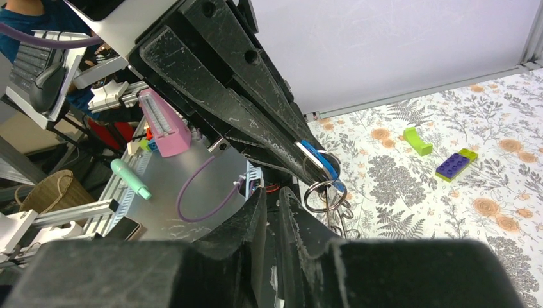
Prompt: Depth to point (390, 51), please. (in inches) A rough figure will do. Reply in plain English.
Response: From the viewpoint of this photo, point (390, 51) is 31 in away.

Prompt: Compute the depth of point (489, 232) in camera coordinates. (in inches) A rough figure will do. Reply in plain English.
Response: From the lens, point (489, 232) is about 18 in away.

Prompt: Give me the depth of point (351, 65). (in inches) A rough figure will do. Reply in plain English.
Response: Along the camera's viewing axis, point (351, 65) is 32 in out.

Prompt: How much is the distance from point (502, 135) to point (378, 167) in inches? A rough figure will do. Reply in plain English.
Response: A string stretched from point (502, 135) to point (378, 167) would measure 11 in.

Prompt: how far away is point (98, 129) from point (489, 232)
(in inches) A rough figure will do. Reply in plain English.
Response: The distance of point (489, 232) from point (98, 129) is about 104 in.

Prompt: Point (378, 167) — depth in inches? A rough figure will do. Reply in plain English.
Response: The z-distance from the camera to point (378, 167) is 25 in.

Prompt: Distance of point (390, 51) relative to point (351, 65) in inches? A rough figure will do. Reply in plain English.
Response: The actual distance between point (351, 65) and point (390, 51) is close to 4 in.

Prompt: Point (502, 135) further away than point (98, 129)?
Response: no

